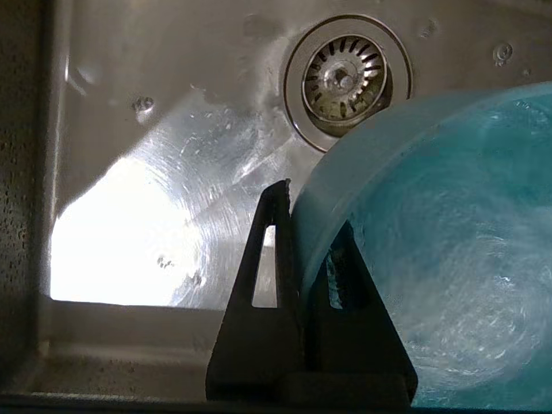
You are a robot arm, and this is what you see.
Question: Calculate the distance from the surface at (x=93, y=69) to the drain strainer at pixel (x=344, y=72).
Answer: 20.9 cm

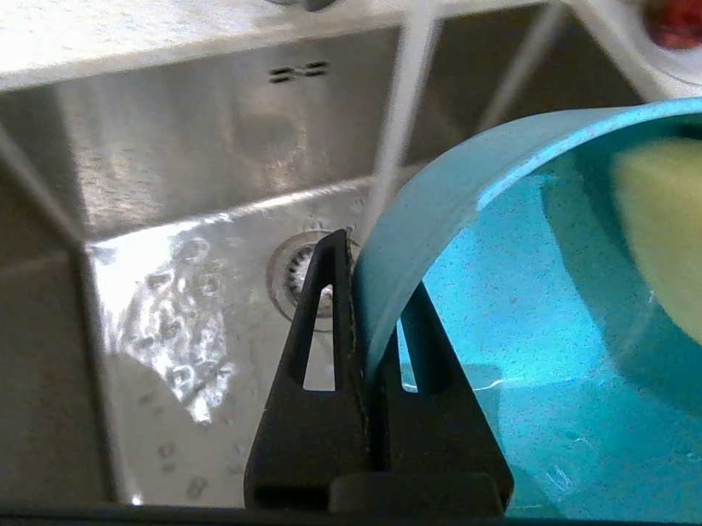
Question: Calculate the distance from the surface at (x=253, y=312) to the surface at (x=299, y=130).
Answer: 18.9 cm

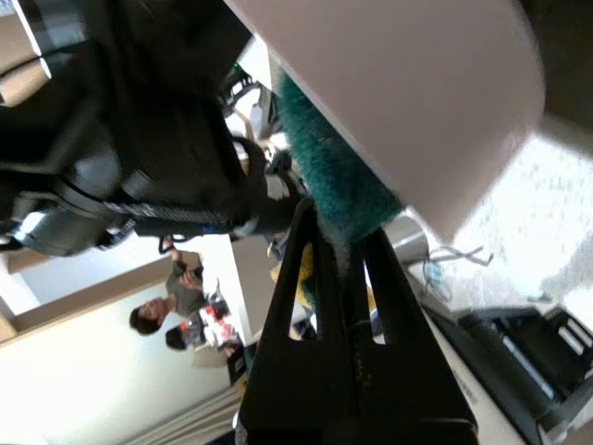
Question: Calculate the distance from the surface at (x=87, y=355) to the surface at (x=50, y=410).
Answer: 68.5 cm

